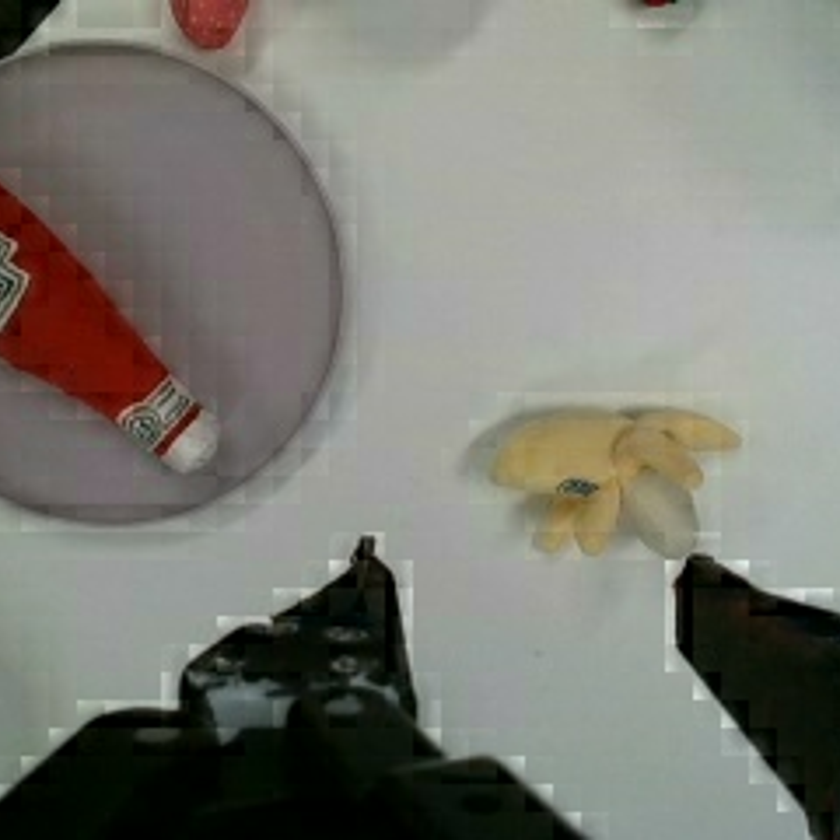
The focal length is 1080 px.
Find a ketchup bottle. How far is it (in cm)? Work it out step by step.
Pixel: (19, 306)
Edges: (3, 356), (70, 254)
Size in the image = √((70 − 3)² + (356 − 254)²) = 122 px
Real size ≈ 5.8 cm
Distance = focal length × real size ÷ size in the image = 1080 × 5.8 ÷ 122 = 51.3 cm
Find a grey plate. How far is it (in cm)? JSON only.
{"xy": [274, 211], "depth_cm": 57.2}
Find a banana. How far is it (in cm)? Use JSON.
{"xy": [610, 474], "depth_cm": 56.4}
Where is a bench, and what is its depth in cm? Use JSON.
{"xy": [834, 316], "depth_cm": 59.7}
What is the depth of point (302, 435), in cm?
57.5
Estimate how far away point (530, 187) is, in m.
0.591
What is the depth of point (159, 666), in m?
0.571
